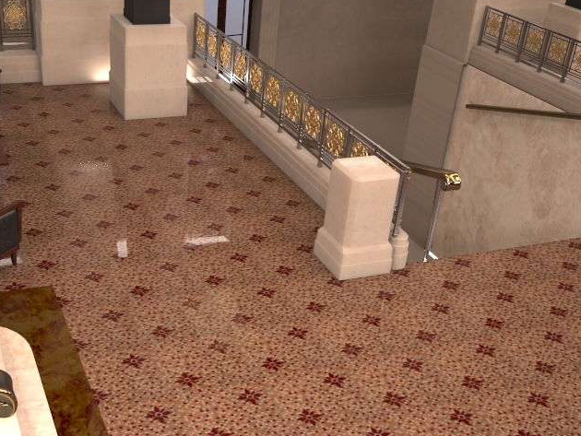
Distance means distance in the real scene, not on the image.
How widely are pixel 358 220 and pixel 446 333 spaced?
103 cm

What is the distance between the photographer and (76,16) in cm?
946

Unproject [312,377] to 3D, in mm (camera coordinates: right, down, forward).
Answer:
(136, 990, 4999)

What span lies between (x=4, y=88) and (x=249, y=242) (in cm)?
449

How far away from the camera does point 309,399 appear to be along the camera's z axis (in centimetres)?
480

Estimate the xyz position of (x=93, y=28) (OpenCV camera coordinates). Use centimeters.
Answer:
(-229, -220, 959)

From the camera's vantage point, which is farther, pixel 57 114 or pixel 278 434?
pixel 57 114

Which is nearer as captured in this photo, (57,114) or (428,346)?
(428,346)

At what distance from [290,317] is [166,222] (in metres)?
1.66

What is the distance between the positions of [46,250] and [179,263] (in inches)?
40.4

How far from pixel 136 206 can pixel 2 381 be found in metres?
3.75

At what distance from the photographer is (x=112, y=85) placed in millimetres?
9170

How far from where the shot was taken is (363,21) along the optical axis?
769 inches

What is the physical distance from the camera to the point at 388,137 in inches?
704

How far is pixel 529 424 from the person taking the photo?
4802 mm

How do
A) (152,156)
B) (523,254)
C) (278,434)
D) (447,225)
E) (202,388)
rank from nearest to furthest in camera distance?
(278,434) < (202,388) < (523,254) < (152,156) < (447,225)

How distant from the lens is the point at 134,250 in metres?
6.24

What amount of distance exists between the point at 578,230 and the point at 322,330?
5893 mm

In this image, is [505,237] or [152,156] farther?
[505,237]

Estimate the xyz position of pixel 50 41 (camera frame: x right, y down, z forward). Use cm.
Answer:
(-277, -203, 944)

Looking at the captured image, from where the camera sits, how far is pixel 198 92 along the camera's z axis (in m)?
9.86

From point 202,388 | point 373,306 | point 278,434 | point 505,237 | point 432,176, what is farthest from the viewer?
point 505,237

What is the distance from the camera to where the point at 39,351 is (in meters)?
4.95
